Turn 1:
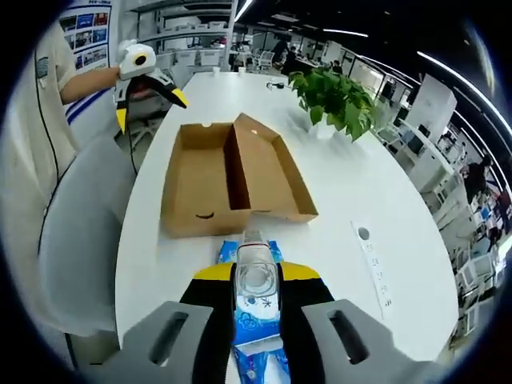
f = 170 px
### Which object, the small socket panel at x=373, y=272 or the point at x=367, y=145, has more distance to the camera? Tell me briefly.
The point at x=367, y=145, I'd say.

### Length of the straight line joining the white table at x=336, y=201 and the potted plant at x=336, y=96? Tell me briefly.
Estimated: 0.356 m.

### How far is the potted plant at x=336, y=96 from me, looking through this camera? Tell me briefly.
0.468 m or so.

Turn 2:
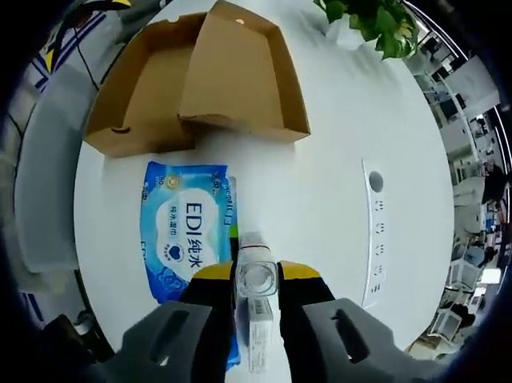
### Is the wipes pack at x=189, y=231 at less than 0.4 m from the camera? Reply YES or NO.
YES

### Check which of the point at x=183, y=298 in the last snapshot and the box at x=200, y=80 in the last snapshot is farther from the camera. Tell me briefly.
Probably the box at x=200, y=80 in the last snapshot.

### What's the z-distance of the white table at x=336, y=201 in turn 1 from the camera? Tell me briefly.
0.437 m, roughly.

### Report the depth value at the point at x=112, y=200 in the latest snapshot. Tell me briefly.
Close to 0.200 m.

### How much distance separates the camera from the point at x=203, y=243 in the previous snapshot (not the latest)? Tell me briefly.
Somewhere near 0.310 m.

